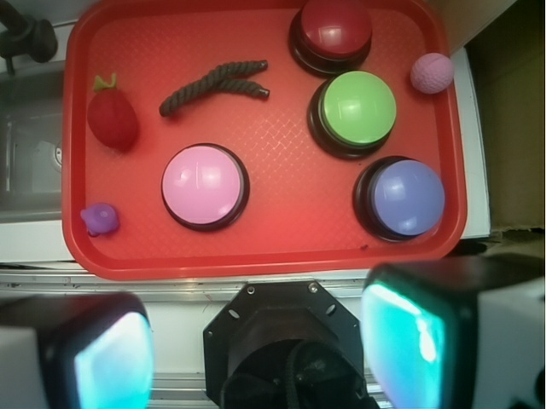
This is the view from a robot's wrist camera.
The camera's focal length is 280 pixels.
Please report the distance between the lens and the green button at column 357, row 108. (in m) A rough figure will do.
~0.26m.
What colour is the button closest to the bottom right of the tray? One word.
Blue
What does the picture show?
A tray holding four round buttons and several small objects sits beside a sink, with parts of a gripper visible at the bottom.
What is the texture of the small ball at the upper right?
The small ball has a dimpled, bumpy surface.
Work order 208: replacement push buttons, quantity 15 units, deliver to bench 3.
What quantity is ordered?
The work order is for 15 units.
